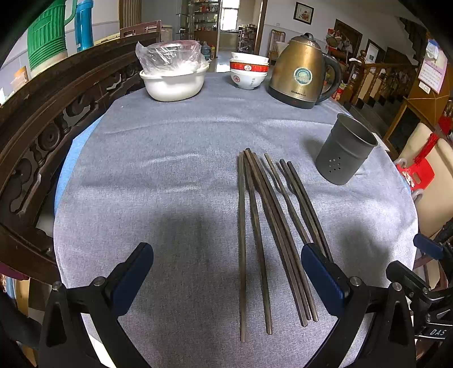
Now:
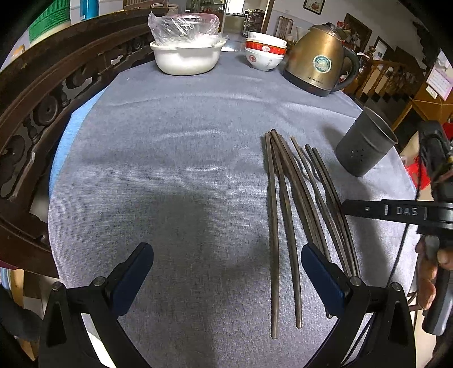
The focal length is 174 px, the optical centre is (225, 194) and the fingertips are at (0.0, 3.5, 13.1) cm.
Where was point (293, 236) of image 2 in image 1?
[261, 247]
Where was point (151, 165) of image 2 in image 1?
[137, 188]
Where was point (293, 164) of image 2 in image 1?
[265, 179]
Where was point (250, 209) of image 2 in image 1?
[221, 224]
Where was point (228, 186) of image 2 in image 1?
[201, 204]
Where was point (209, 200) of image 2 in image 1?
[184, 217]
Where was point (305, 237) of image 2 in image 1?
[276, 248]
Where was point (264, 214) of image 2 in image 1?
[235, 228]
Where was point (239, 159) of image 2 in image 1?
[214, 179]
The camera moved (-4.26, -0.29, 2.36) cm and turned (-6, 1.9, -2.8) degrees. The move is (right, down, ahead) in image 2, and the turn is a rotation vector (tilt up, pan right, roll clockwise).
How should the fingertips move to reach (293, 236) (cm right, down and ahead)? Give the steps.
In image 1: (261, 247)
Lens distortion: too large to triangulate
Estimated depth ≈ 17.8 cm
Right of the camera ≈ 7.5 cm
Down from the camera ≈ 4.6 cm
From the fingertips = (right, down, depth) − fingertips = (7.5, 4.6, 17.8) − (0.0, 3.5, 13.1) = (7.5, 1.1, 4.7) cm
If I closed now, would that point be between the fingertips? no
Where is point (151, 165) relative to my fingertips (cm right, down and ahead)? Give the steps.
In image 1: (137, 188)
Lens distortion: too large to triangulate
Estimated depth ≈ 20.8 cm
Right of the camera ≈ -9.6 cm
Down from the camera ≈ -3.8 cm
From the fingertips = (right, down, depth) − fingertips = (-9.6, -3.8, 20.8) − (0.0, 3.5, 13.1) = (-9.6, -7.3, 7.7) cm
If I closed now, would that point be between the fingertips? no
